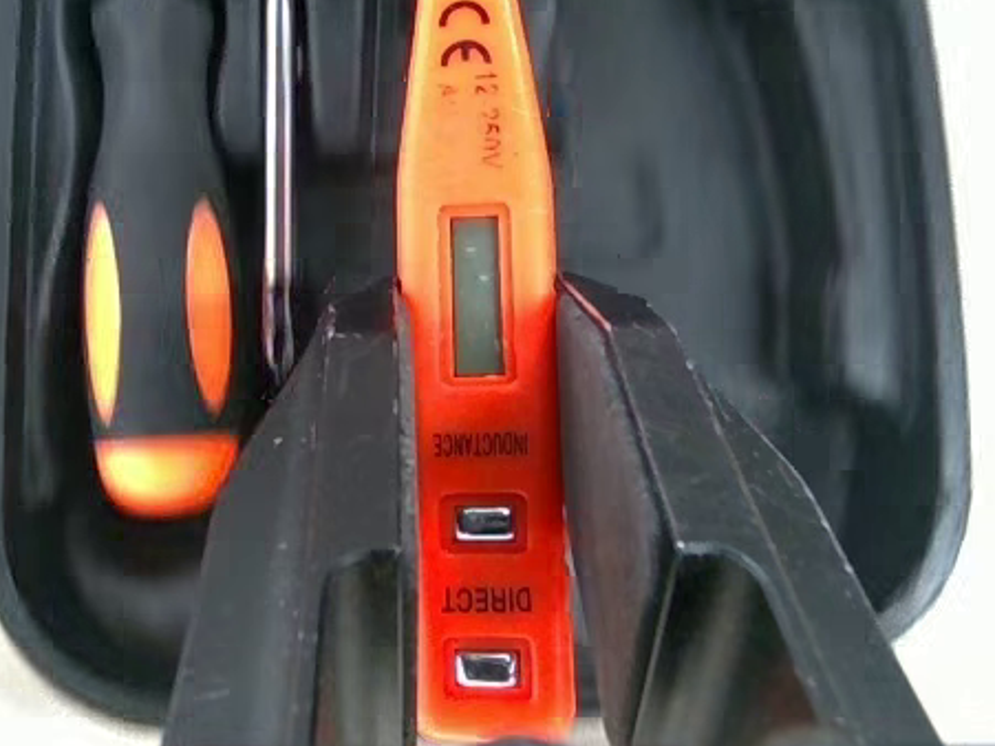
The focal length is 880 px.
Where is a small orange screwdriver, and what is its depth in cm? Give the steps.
Position in the image: (462, 168)
Endpoints: (399, 272), (555, 266)
Size in the image = √((555 - 399)² + (272 - 266)²) = 156 px
True size ≈ 1.6 cm
Distance from the camera = focal length · true size / size in the image = 880 · 1.6 / 156 = 9.0 cm
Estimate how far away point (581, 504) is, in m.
0.079
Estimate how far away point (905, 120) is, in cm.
12.5
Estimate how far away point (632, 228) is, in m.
0.143
